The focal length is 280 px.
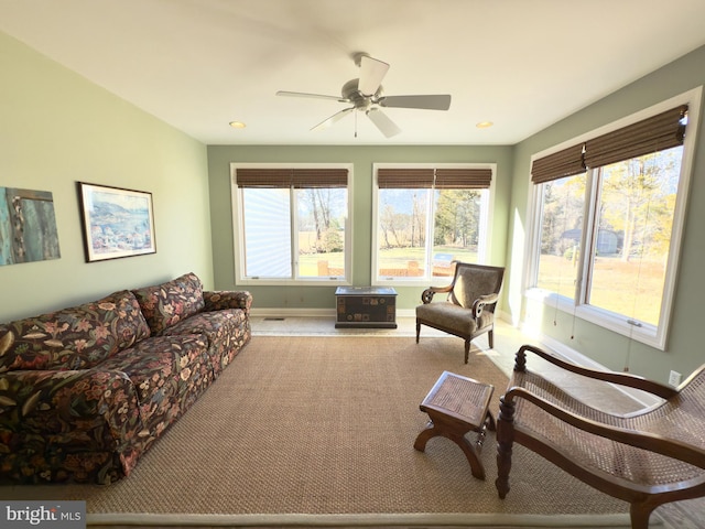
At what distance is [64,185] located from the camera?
213 centimetres

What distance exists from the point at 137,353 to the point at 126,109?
7.49ft

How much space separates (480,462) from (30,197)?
10.8ft

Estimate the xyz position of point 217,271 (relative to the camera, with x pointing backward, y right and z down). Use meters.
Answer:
(-4.39, -2.10, 0.11)

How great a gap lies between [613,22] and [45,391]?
363 cm

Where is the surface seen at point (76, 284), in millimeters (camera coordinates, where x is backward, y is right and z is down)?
(-2244, -2200, 162)

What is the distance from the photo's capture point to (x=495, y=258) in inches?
168

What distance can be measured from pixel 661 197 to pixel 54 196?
4.56 meters

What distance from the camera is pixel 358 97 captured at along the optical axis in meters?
2.06

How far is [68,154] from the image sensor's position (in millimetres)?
2150

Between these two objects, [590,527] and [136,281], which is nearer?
[590,527]

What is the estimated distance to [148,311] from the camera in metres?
2.48

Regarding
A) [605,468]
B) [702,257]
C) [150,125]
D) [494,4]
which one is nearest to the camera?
[605,468]

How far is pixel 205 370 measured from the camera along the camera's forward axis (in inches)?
92.0

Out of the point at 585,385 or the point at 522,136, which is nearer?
the point at 585,385

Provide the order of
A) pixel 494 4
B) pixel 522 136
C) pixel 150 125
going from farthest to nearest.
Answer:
1. pixel 522 136
2. pixel 150 125
3. pixel 494 4

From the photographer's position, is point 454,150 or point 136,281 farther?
point 454,150

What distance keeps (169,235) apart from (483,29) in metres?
3.55

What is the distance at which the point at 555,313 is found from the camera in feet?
10.5

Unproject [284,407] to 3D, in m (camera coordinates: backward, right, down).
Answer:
(-2.18, -0.52, 1.10)

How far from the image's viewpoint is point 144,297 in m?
2.51

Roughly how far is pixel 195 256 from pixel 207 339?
6.27 feet

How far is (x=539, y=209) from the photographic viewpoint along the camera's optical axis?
3609mm
